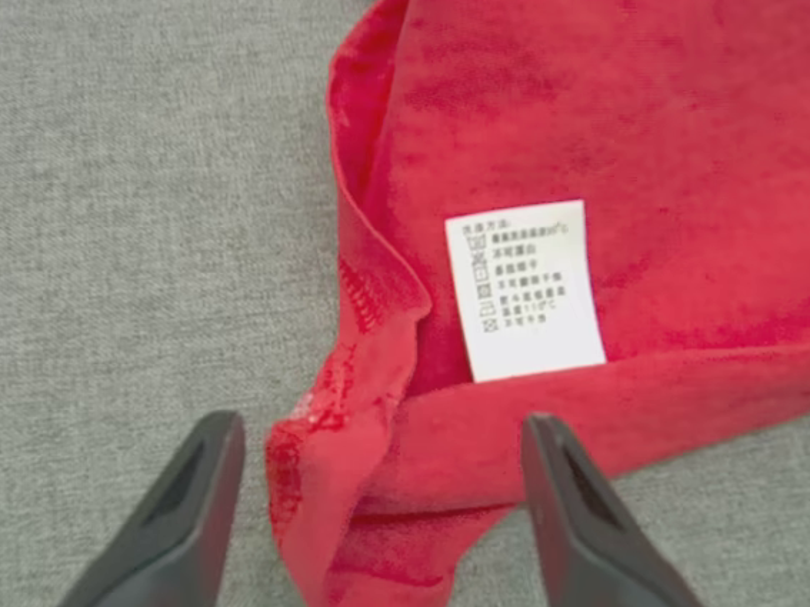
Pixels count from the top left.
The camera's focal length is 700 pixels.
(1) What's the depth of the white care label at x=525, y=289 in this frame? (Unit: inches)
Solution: 5.2 in
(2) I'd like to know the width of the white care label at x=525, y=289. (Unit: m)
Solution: 0.026 m
